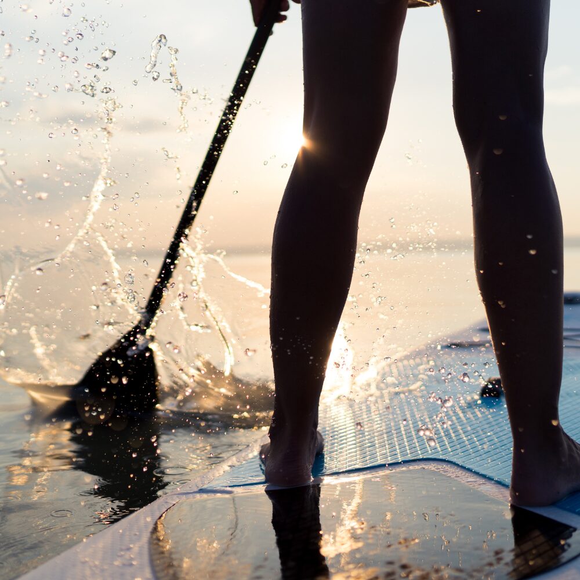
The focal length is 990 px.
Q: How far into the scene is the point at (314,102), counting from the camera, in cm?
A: 112.2 cm
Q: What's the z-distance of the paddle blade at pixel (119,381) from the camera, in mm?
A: 1808 mm
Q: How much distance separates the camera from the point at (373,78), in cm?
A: 109.6 cm
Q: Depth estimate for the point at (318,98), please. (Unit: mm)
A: 1112 mm
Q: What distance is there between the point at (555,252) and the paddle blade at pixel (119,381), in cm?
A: 98.4 cm
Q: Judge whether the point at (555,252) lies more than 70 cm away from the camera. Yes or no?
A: yes
